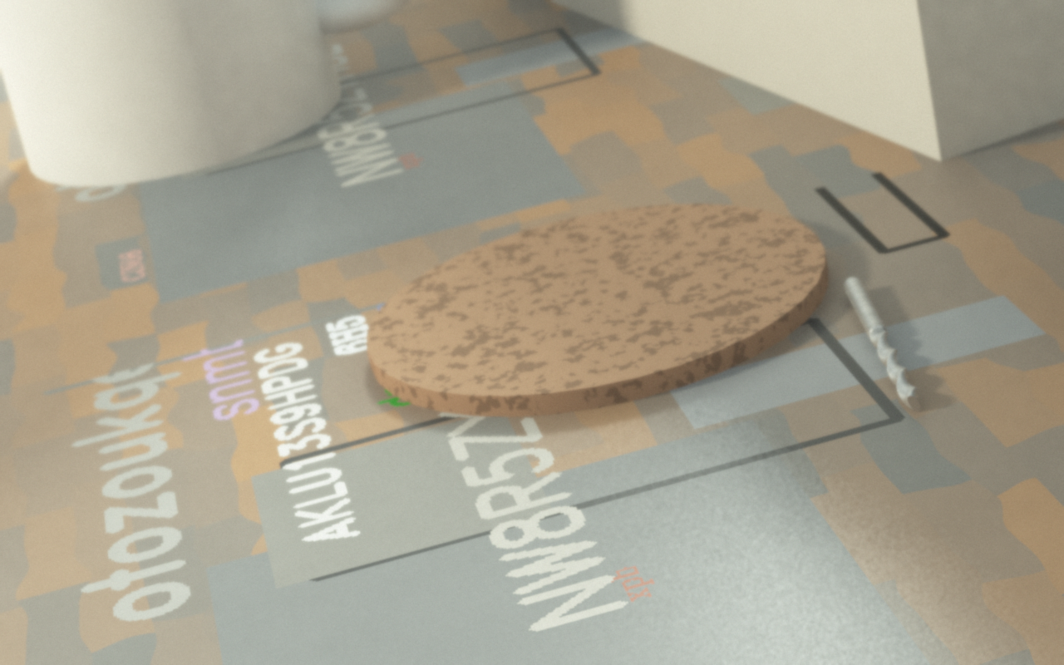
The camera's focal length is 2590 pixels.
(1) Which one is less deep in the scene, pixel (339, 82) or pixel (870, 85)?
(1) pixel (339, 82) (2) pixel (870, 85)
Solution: 2
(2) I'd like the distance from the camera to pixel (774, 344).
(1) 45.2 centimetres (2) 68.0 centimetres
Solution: 1
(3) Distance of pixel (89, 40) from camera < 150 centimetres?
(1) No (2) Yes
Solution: 2
